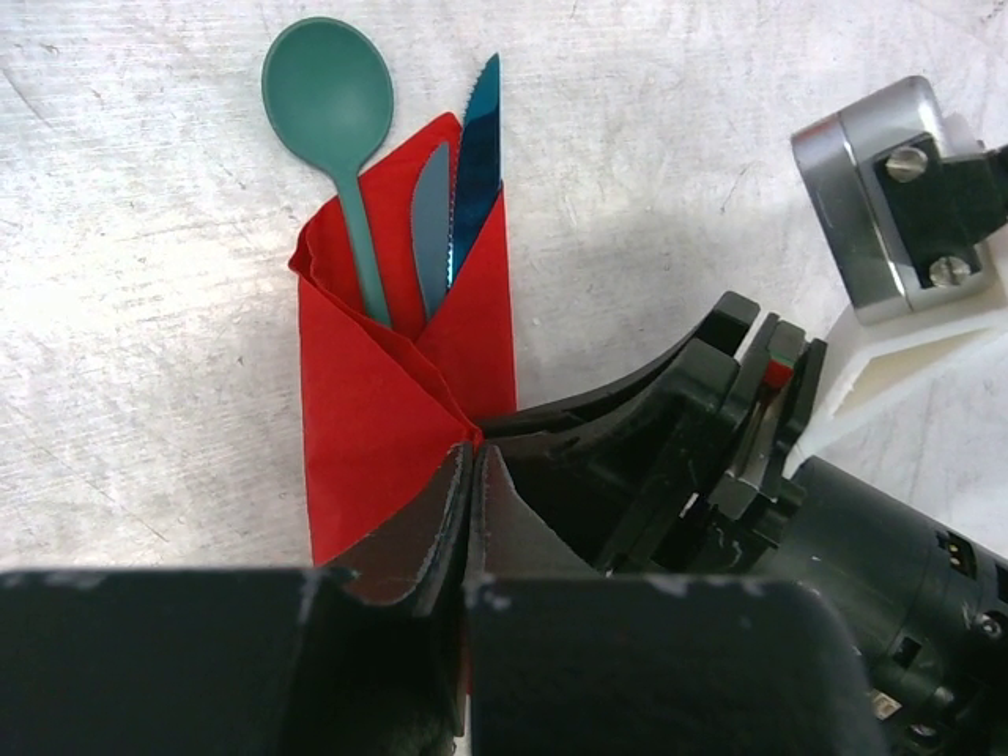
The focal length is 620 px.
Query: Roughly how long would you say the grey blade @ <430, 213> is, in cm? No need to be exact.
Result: approximately 6 cm
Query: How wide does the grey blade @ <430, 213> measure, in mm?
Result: approximately 14 mm
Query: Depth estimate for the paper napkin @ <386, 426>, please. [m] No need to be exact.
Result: approximately 0.18 m
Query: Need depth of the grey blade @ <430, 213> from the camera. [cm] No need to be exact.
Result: approximately 22 cm
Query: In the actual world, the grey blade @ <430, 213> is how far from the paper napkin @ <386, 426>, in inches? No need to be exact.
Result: approximately 3 in
